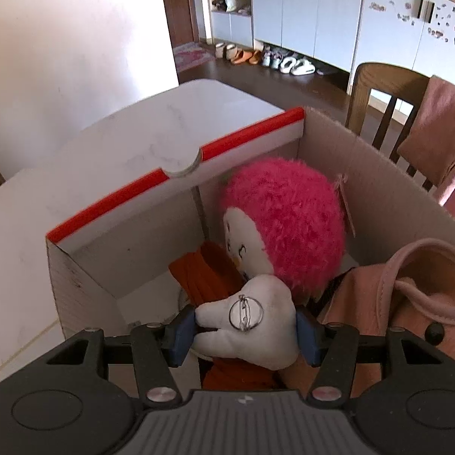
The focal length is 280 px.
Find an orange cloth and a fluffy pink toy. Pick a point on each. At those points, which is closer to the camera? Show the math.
Orange cloth: pixel (208, 276), depth: about 17.8 cm
Fluffy pink toy: pixel (292, 204), depth: about 15.4 cm
Compare the depths: 15.4 < 17.8
Closer: fluffy pink toy
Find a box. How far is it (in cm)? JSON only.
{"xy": [110, 255], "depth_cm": 18.8}
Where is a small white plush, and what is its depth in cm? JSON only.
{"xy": [269, 345], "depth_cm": 12.7}
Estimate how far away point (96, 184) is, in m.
0.317
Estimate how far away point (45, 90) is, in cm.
73.2
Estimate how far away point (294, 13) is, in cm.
155.3
